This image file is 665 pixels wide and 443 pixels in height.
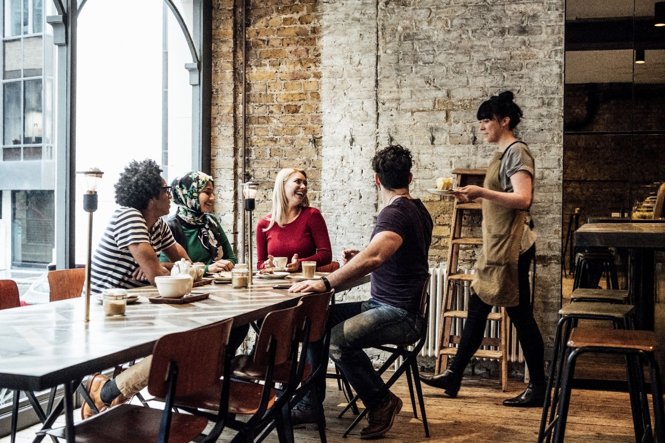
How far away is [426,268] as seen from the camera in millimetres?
3270

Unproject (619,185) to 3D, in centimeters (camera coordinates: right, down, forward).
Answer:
(194, -24, 431)

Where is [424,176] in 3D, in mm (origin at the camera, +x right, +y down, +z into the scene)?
(677, -328, 4676)

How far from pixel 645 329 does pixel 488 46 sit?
8.02 ft

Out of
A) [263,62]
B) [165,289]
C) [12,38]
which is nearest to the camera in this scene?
[165,289]

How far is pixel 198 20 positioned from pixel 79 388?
10.8 ft

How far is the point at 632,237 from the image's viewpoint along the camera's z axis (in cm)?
202

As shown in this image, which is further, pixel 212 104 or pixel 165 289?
pixel 212 104

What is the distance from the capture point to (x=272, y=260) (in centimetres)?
369

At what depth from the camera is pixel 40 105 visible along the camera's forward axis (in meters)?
3.41

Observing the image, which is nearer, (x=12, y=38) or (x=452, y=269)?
(x=12, y=38)

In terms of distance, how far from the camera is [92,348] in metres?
1.73

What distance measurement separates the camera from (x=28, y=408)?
339cm

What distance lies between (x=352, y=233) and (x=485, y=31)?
5.75 feet

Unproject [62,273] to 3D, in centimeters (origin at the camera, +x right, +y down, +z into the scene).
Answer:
(-127, 24, 298)

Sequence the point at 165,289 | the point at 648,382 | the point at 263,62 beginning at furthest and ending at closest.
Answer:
the point at 263,62, the point at 648,382, the point at 165,289

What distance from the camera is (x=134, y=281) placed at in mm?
3047

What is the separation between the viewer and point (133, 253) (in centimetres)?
279

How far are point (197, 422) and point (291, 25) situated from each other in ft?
11.9

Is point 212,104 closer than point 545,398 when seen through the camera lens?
No

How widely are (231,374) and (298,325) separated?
0.48 metres

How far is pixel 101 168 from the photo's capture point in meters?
3.97

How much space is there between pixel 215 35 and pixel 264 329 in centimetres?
358
